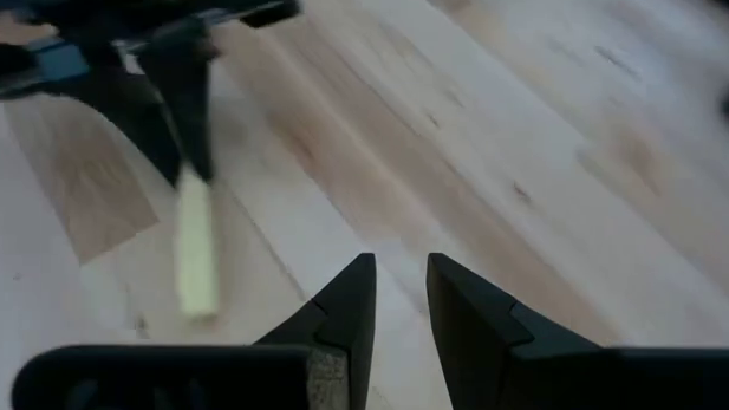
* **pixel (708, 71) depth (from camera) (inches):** 12
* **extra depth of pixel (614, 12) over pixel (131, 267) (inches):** 5
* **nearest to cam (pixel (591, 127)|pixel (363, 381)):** pixel (363, 381)
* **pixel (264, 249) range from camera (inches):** 9
